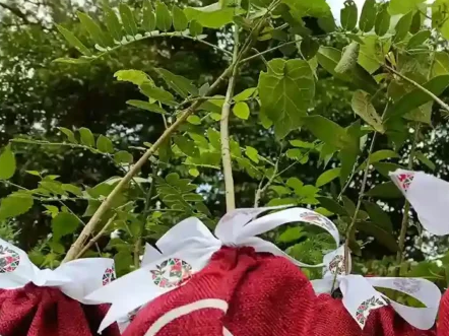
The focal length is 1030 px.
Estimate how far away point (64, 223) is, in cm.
104.5
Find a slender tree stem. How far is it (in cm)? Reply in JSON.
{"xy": [136, 170], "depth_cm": 87.1}
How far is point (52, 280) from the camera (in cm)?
79.4
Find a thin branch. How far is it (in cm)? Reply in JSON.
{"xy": [226, 131], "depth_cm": 81.8}
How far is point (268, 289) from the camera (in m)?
0.727
